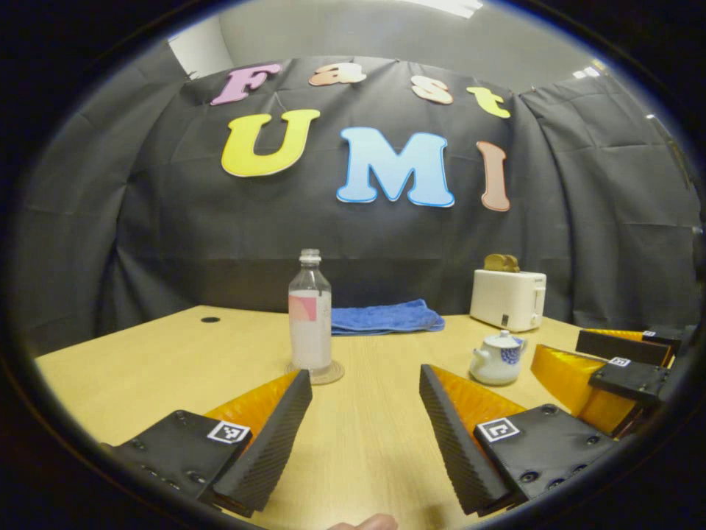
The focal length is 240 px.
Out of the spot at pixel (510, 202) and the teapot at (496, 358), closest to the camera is the teapot at (496, 358).
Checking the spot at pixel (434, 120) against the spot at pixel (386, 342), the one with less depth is the spot at pixel (386, 342).
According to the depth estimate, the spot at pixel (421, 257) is 0.723 meters from the camera.
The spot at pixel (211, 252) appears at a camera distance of 0.687 meters.
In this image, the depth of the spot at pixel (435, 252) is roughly 0.724 meters.
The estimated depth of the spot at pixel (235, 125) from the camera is 0.687 meters.
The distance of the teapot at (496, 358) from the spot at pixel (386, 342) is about 0.267 meters.
